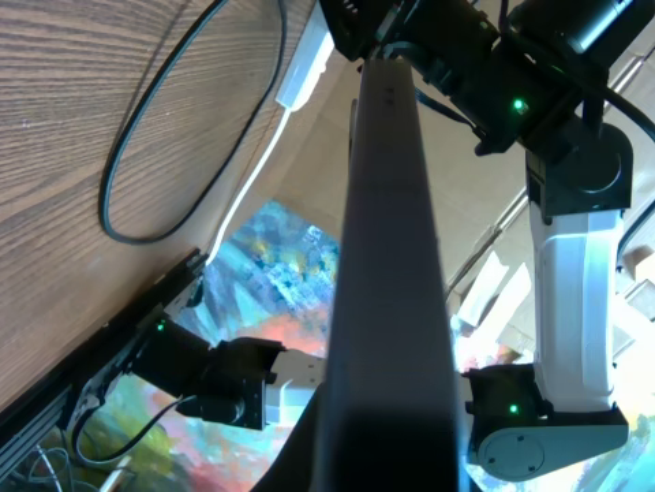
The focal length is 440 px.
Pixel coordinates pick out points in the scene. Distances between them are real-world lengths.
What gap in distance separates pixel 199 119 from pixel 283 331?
2.785 ft

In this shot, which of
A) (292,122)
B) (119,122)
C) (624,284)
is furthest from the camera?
(624,284)

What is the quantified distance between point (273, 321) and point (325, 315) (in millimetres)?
139

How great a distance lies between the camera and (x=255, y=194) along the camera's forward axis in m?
0.765

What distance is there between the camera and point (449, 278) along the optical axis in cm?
98.1

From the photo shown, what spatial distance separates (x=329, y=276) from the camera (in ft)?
3.428

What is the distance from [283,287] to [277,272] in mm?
41

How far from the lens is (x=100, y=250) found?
0.316 m

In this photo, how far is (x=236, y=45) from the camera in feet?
1.071

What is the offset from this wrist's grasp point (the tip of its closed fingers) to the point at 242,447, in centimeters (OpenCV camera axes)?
(-24.2, 53.2, 116.0)

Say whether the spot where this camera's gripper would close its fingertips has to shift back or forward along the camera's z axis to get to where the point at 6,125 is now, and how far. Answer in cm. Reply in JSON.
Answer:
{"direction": "forward", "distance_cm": 8.0}

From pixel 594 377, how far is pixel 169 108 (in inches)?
15.11

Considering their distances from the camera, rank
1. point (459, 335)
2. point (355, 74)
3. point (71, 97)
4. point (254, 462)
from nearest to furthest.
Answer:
point (71, 97), point (355, 74), point (459, 335), point (254, 462)

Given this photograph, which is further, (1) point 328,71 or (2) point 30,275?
(1) point 328,71

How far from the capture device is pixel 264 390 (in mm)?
411

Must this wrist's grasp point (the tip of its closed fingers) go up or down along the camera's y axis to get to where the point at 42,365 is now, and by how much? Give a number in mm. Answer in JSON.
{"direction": "down", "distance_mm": 55}

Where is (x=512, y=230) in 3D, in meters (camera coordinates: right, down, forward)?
(0.388, -0.033, 0.907)

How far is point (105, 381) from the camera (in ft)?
1.341

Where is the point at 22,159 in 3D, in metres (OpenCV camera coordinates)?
(-0.129, -0.037, 0.194)

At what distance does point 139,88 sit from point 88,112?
3.8cm

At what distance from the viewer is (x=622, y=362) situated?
0.981 metres

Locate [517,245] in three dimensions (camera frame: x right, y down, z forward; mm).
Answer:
(405, -1, 919)

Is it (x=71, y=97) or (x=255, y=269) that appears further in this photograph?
(x=255, y=269)

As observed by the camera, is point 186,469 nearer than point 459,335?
No

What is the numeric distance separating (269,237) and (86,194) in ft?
2.563

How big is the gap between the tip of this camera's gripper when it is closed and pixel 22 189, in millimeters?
188

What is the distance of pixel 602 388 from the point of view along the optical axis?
0.355 metres
